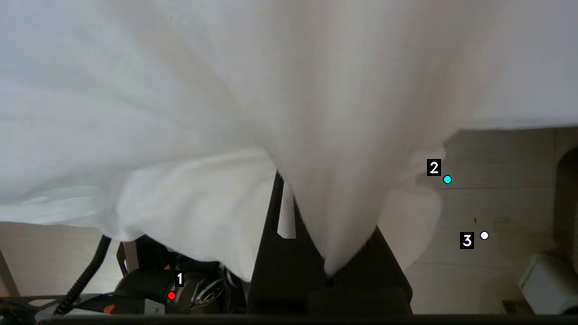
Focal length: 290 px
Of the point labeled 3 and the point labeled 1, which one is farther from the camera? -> The point labeled 3, it's more distant.
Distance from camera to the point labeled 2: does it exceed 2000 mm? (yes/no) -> No.
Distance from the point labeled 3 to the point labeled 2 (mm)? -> ~181 mm
